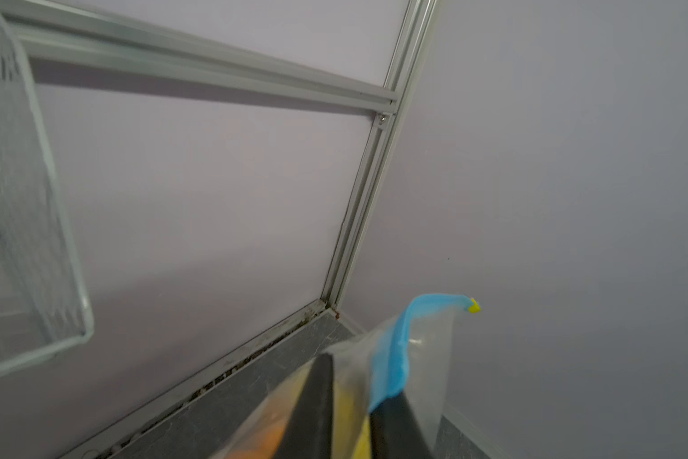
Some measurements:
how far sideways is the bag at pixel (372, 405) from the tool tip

Right 7 millimetres

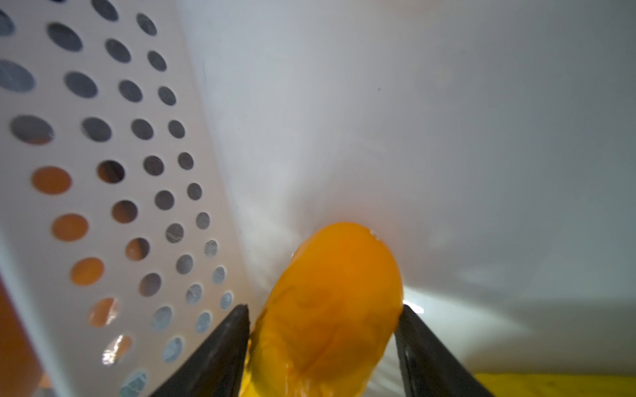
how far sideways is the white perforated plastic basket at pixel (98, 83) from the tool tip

Left 79 millimetres

